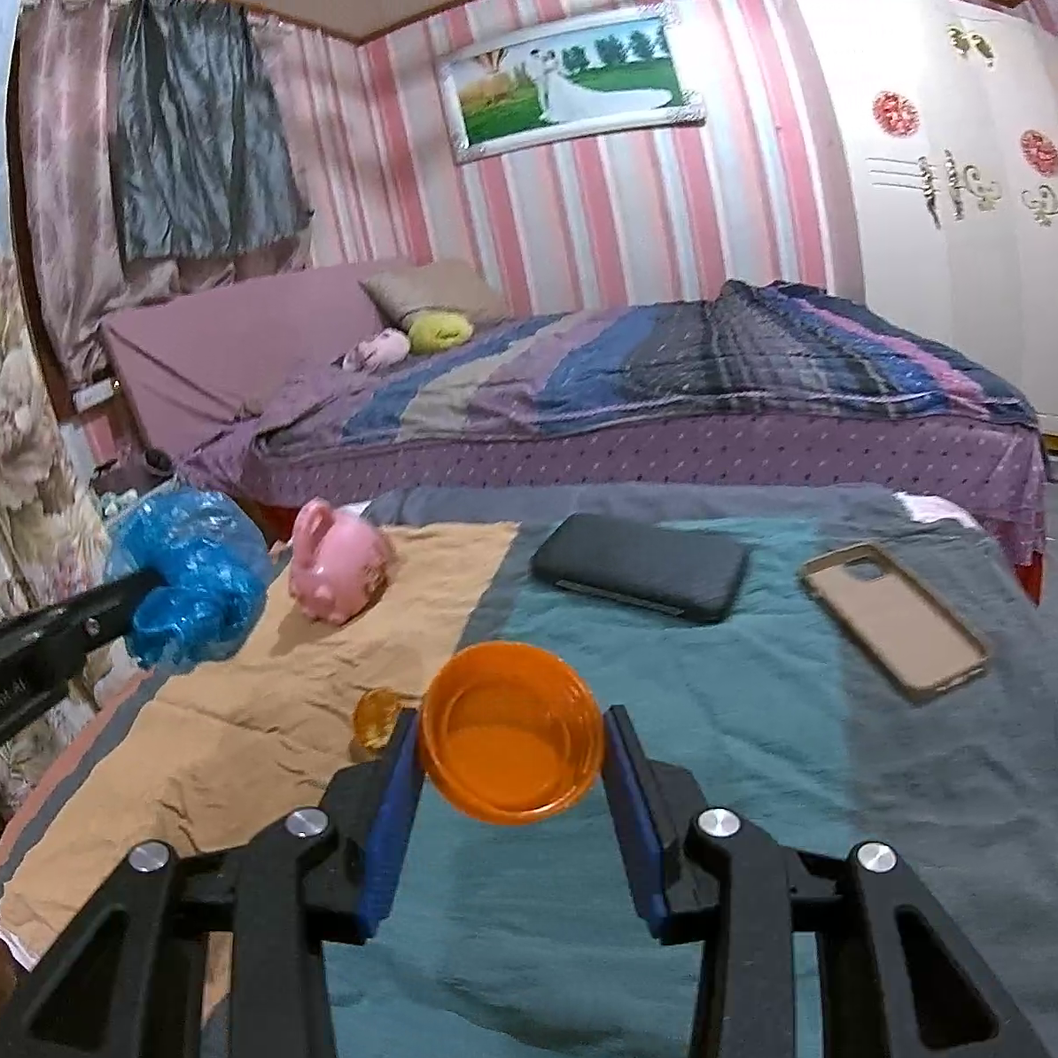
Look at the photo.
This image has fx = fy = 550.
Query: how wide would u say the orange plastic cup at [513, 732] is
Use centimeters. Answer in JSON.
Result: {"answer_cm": 3.8}
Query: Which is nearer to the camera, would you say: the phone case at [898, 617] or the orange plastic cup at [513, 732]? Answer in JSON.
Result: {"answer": "orange plastic cup"}
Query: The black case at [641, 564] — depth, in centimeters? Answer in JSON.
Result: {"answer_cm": 37.5}
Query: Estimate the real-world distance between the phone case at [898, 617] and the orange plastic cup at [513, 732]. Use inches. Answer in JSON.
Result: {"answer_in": 11.7}
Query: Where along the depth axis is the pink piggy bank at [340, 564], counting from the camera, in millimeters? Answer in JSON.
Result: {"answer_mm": 399}
